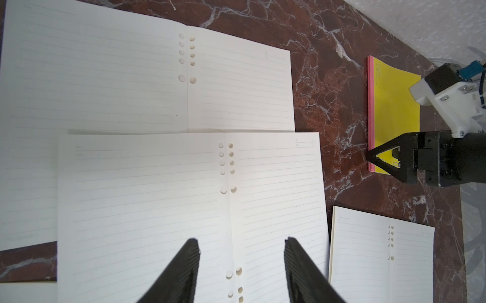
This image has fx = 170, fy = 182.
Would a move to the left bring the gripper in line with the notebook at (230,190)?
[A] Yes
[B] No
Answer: A
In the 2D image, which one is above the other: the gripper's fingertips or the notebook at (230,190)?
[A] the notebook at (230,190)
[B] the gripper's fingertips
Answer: A
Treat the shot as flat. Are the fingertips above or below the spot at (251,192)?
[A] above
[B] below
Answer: B
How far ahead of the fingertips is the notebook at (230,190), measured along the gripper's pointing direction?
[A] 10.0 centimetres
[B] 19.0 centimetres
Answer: A
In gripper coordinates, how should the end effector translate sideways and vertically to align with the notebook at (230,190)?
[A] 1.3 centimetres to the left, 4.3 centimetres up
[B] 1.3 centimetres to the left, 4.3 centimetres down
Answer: B
